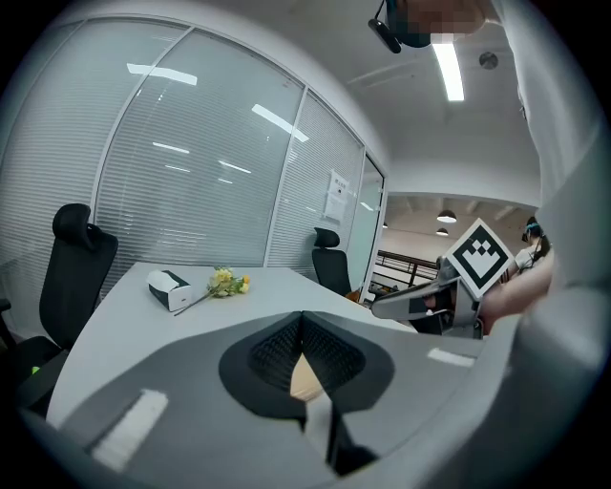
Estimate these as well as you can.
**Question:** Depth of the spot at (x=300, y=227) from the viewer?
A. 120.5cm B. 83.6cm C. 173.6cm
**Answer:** A

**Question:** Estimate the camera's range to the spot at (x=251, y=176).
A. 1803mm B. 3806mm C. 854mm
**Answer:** C

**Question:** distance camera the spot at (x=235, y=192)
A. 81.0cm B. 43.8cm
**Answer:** A

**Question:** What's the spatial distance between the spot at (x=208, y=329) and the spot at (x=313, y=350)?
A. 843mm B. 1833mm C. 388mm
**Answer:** C

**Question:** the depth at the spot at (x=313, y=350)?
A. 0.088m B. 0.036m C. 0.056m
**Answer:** A

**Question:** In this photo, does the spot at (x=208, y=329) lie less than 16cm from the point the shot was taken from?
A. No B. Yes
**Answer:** A

